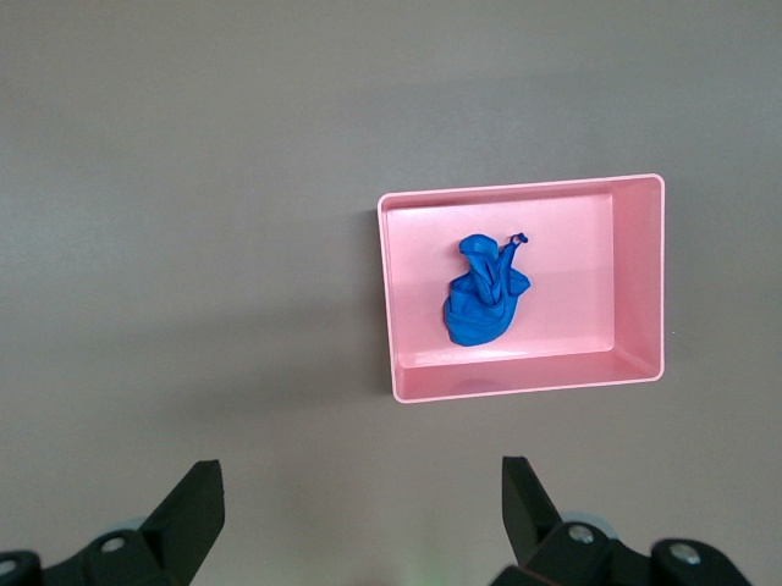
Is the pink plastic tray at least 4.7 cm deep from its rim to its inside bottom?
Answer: Yes
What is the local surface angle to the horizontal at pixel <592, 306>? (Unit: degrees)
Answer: 0
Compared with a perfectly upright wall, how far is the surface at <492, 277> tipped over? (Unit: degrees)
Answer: 75
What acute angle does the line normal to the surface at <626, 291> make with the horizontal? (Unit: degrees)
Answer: 7
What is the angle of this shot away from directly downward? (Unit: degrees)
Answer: 9
